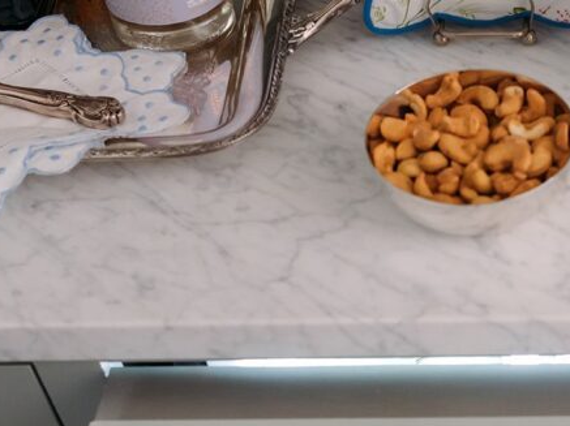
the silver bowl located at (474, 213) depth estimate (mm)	1093
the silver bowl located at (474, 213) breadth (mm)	123
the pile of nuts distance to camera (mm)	1135
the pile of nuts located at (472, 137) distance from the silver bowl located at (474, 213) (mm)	67
